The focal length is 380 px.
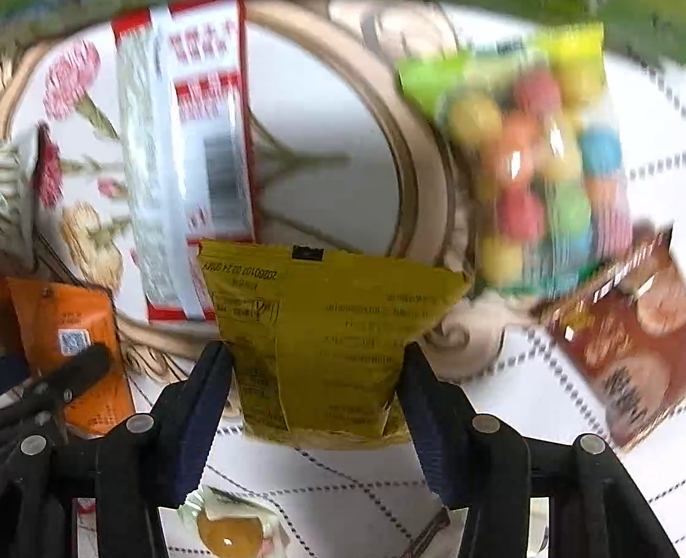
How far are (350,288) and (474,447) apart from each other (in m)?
0.053

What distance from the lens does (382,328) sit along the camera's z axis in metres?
0.102

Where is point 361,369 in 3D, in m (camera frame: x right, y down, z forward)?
(0.006, 0.026, 0.105)

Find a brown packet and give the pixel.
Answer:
(634, 333)

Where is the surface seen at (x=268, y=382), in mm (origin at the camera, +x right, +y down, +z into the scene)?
(-22, 32, 113)

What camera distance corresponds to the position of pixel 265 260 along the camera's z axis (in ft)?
0.344

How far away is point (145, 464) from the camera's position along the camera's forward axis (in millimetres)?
64

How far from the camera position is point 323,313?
0.103 m

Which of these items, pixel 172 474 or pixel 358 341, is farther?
pixel 358 341

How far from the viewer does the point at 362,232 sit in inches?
5.23

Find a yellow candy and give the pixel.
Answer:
(232, 530)

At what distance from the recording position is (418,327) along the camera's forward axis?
10.2cm

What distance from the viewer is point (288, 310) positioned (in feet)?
0.342

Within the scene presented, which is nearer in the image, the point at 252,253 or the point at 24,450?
the point at 24,450

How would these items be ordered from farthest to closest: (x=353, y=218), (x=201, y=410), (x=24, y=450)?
1. (x=353, y=218)
2. (x=201, y=410)
3. (x=24, y=450)

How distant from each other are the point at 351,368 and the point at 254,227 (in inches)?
2.50

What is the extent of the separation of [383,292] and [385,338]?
12 millimetres

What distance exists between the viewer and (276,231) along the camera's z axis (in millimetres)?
136

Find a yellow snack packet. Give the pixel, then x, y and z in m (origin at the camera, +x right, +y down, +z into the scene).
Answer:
[321, 333], at (-0.006, 0.015, 0.104)

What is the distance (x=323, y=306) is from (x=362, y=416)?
1.50 inches
